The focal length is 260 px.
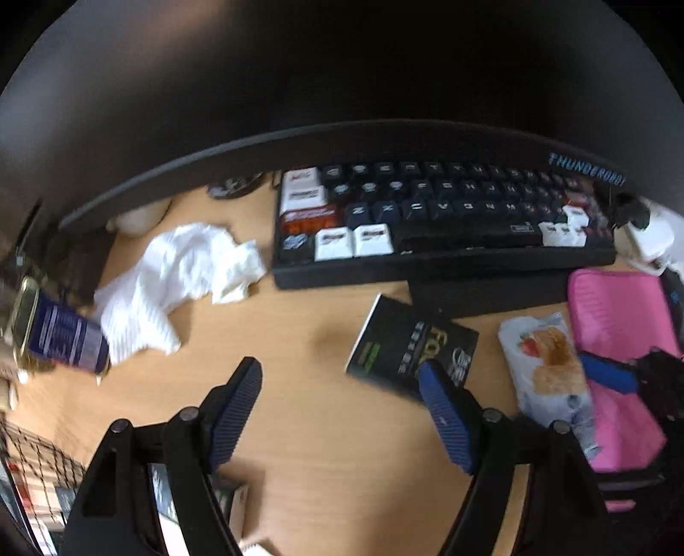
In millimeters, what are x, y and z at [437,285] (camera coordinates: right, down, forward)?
(64, -4, 162)

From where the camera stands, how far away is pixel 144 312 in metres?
0.146

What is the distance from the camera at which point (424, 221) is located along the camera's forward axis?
0.156 meters

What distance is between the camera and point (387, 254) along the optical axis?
0.155 metres

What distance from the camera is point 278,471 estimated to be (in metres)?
0.121

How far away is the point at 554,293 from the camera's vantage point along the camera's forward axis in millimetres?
150

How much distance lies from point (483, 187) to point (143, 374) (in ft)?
0.957

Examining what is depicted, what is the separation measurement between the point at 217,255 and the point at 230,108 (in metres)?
0.140

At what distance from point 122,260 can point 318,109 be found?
10.33 inches

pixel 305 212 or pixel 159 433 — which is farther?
pixel 305 212

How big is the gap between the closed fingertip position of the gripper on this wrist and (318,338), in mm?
29

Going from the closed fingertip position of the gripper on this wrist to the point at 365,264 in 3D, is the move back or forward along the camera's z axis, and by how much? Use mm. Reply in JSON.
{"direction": "forward", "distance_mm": 25}

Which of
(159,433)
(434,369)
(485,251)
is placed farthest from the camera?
(485,251)

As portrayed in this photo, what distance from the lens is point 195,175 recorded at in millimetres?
80

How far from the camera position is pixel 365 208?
0.529 feet

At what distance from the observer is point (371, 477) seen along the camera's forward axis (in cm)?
11.6

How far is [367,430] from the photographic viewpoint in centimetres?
12.9

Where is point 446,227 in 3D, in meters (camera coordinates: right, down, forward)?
(0.070, -0.041, 0.154)

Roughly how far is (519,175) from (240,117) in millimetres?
214

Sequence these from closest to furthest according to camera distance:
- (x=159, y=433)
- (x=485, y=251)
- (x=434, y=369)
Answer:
(x=159, y=433) → (x=434, y=369) → (x=485, y=251)

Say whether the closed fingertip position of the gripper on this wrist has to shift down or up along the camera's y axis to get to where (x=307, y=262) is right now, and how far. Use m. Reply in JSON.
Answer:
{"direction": "up", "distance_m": 0.052}

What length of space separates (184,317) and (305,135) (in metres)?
0.157

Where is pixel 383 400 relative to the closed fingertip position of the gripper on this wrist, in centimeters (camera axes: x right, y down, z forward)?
(2.6, 2.6, 0.6)

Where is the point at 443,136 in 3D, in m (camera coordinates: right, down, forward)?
(0.036, -0.053, 0.074)

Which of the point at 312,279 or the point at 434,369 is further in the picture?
the point at 312,279

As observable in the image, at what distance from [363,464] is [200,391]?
11.0 cm

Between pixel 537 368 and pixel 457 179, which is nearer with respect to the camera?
pixel 537 368
